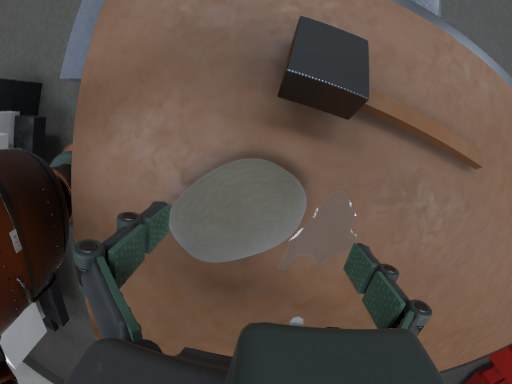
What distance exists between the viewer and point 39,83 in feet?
3.428

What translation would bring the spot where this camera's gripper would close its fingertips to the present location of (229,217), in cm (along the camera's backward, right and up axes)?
(-15.0, -4.0, 0.0)

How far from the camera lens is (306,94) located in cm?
26.2

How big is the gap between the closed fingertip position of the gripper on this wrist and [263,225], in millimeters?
159

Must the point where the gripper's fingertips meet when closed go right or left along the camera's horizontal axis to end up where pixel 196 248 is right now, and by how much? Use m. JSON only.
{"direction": "left", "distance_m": 0.096}

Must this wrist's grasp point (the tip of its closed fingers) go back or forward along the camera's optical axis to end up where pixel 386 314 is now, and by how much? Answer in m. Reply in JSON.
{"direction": "back", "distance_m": 0.062}

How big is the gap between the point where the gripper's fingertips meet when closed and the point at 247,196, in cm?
14.5

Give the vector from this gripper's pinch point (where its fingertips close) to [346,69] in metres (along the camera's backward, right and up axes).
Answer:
(-0.070, 0.101, 0.178)

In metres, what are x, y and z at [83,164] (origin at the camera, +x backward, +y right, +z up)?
(-0.357, -0.318, 0.051)

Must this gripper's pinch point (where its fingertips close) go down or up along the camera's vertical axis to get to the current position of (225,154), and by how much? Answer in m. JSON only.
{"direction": "up", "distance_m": 0.091}

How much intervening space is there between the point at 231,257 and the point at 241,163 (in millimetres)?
151

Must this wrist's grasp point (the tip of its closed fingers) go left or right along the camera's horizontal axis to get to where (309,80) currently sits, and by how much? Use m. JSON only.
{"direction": "right", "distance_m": 0.054}

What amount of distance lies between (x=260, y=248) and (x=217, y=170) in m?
0.138

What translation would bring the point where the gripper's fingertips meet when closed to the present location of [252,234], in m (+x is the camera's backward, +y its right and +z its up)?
(-0.165, -0.009, -0.025)

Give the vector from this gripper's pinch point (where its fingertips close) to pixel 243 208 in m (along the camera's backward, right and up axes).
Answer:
(-0.145, -0.021, 0.013)

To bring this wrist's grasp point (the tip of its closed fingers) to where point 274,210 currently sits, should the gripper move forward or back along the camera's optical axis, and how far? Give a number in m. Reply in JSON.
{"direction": "forward", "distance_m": 0.149}

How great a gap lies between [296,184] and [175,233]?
0.649 ft

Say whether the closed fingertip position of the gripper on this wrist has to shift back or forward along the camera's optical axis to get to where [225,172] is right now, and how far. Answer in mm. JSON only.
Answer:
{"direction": "forward", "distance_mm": 143}

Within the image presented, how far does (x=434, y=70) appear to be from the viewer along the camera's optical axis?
0.994ft

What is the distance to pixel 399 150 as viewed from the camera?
0.344m
